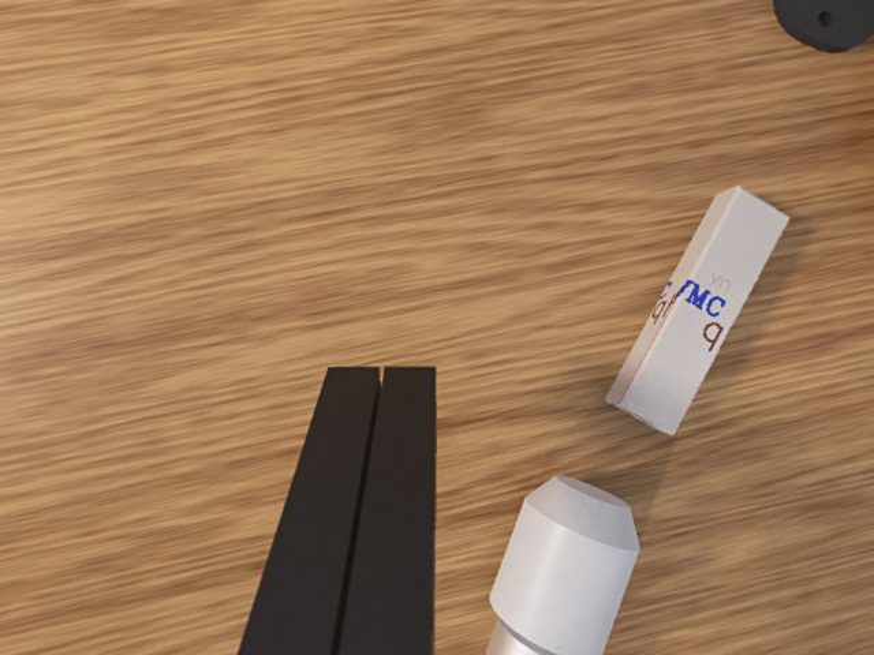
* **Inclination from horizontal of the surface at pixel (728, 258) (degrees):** 0 degrees
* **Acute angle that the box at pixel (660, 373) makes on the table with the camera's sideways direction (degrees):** 60 degrees
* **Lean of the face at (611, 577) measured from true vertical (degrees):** 70 degrees
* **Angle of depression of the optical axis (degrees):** 85 degrees
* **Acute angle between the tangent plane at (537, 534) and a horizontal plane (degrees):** 59 degrees
